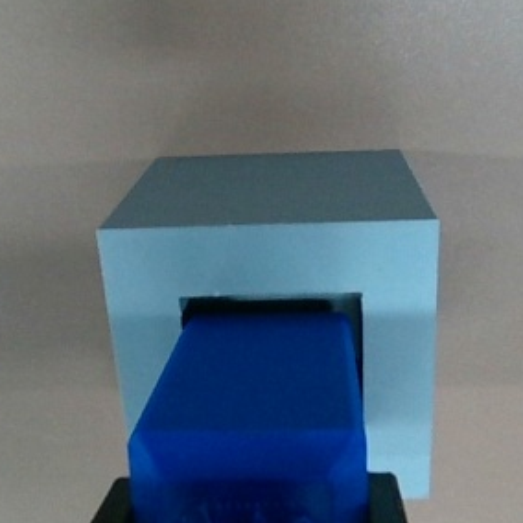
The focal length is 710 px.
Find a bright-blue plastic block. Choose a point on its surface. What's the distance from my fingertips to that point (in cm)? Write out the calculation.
Where the fingertips would meet: at (260, 491), depth ≈ 15.5 cm
Bright-blue plastic block: at (249, 435), depth ≈ 13.6 cm
Ahead = object depth − fingertip depth = 13.6 − 15.5 = -1.9 cm
Right of the fingertips ≈ -0.1 cm
Down from the fingertips ≈ -1.7 cm
Distance = √(ahead² + right² + down²) = √((-1.9)² + (-0.1)² + (-1.7)²) = 2.6 cm
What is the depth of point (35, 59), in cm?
25.1
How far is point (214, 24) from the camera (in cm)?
24.7
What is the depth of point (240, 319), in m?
0.20
